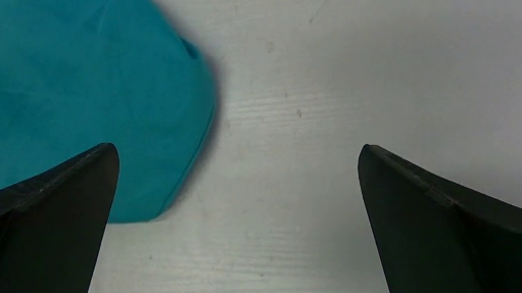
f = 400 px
### From the tips of the fingers, how far is it to the teal t-shirt seen at (46, 47)?
19.7 centimetres.

